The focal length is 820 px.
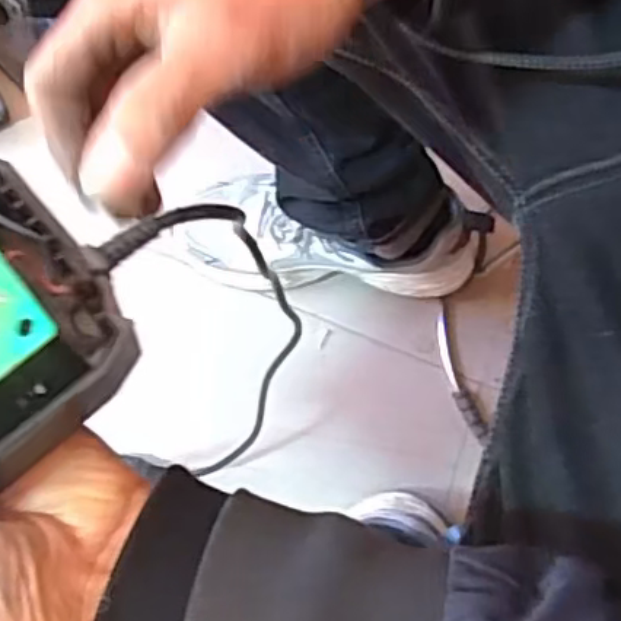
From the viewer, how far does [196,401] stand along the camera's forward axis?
2.581 feet

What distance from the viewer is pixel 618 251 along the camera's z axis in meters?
0.365

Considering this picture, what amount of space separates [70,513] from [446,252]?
0.526 metres

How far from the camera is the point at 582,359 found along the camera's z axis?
0.364 m

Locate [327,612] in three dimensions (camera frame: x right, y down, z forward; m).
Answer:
(0.002, 0.084, 0.258)

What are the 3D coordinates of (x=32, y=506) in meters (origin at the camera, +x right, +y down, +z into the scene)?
(-0.090, 0.062, 0.267)

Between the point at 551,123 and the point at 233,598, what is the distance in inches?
9.59

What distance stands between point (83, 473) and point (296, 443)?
1.749ft

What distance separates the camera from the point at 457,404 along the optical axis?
822 millimetres

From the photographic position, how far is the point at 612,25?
367 millimetres

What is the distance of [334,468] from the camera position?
799mm

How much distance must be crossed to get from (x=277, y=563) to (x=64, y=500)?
69 millimetres

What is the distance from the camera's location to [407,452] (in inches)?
32.13

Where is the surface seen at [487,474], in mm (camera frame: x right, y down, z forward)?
(69, 64, 369)

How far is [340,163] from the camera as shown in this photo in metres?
0.605

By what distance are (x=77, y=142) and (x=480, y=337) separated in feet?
2.005

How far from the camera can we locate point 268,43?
0.795ft

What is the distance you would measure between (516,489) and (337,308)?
1.544 ft
